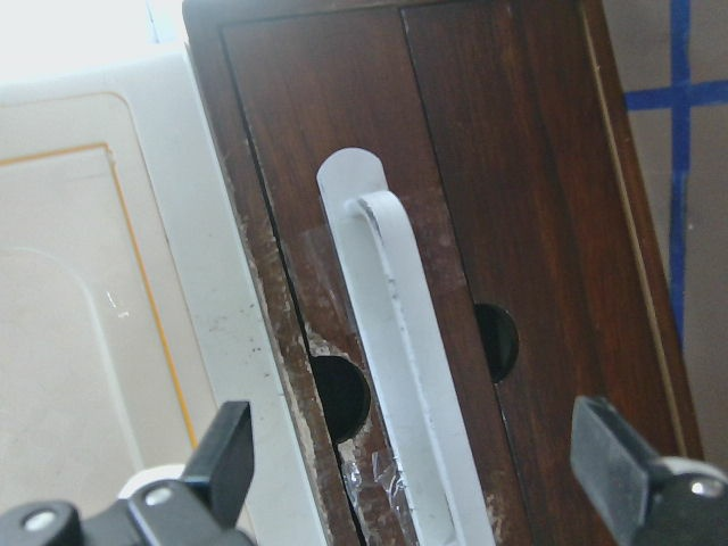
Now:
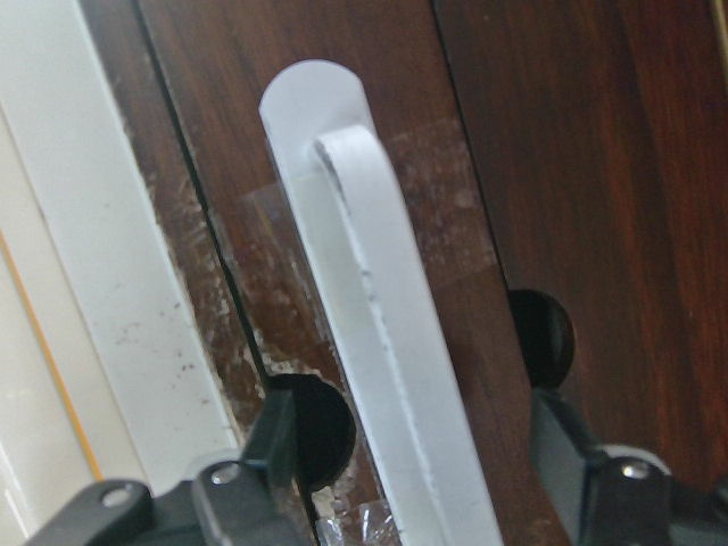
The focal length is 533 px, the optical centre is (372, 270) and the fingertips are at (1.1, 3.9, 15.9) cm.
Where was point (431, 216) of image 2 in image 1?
[423, 251]
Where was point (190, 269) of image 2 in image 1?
[266, 279]
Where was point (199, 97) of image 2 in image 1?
[278, 168]
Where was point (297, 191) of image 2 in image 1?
[339, 230]
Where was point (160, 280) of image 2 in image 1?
[242, 287]
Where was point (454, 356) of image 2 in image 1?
[444, 342]
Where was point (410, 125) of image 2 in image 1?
[410, 191]
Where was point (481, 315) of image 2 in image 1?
[456, 320]
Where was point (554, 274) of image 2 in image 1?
[505, 294]
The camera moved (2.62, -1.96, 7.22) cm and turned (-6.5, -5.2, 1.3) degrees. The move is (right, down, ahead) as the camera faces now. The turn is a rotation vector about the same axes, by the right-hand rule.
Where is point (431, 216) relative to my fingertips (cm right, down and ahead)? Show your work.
In image 1: (423, 251)
Lens distortion: small
Corrected for the turn = (423, 251) rotated by (6.5, 5.2, -1.3) degrees = (472, 188)
Disparity in x = 472 - 431 = 41 px
Pixels from centre = 472 - 372 = 100 px
Depth = (focal length * move right - pixels from centre * move ahead) / disparity = (533 * 2.62 - 100 * 7.22) / 41 = (1396.46 - 722) / 41 = 674.46 / 41 = 16.5 cm
Right of the camera = (x - centre x) * depth / focal length = (431 - 372) * 16.5 / 533 = 1.8 cm
Down from the camera = (y - centre y) * depth / focal length = (216 - 270) * 16.5 / 533 = -1.7 cm
From the fingertips = (right, down, depth) - fingertips = (1.8, -1.7, 16.5) - (1.1, 3.9, 15.9) = (0.7, -5.6, 0.6) cm
Would closing now pinch that exact spot? no
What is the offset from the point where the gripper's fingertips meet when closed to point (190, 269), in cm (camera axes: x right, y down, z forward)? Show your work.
In image 1: (266, 279)
Lens distortion: small
Corrected for the turn = (266, 279) rotated by (6.5, 5.2, -1.3) degrees = (315, 220)
Disparity in x = 315 - 190 = 125 px
Pixels from centre = 315 - 372 = -57 px
Depth = (focal length * move right - pixels from centre * move ahead) / disparity = (533 * 2.62 - (-57) * 7.22) / 125 = (1396.46 - (-411.54)) / 125 = 1808 / 125 = 14.5 cm
Right of the camera = (x - centre x) * depth / focal length = (190 - 372) * 14.5 / 533 = -5.0 cm
Down from the camera = (y - centre y) * depth / focal length = (269 - 270) * 14.5 / 533 = 0.0 cm
From the fingertips = (right, down, depth) - fingertips = (-5.0, 0.0, 14.5) - (1.1, 3.9, 15.9) = (-6.1, -3.9, -1.4) cm
Would closing now pinch that exact spot? no
